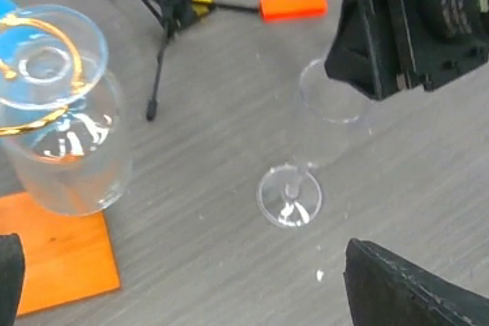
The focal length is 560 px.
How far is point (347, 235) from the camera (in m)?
0.566
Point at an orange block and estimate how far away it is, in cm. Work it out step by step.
Location: (291, 4)
Edges: (260, 8), (326, 2)
Size in pixels = √((326 − 260)² + (8 − 2)²) = 66 px
Real size ≈ 7.9 cm
Distance = focal length × real size ÷ size in pixels = 560 × 7.9 ÷ 66 = 67.0 cm
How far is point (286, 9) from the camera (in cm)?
65.7
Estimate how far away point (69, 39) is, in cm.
25.3
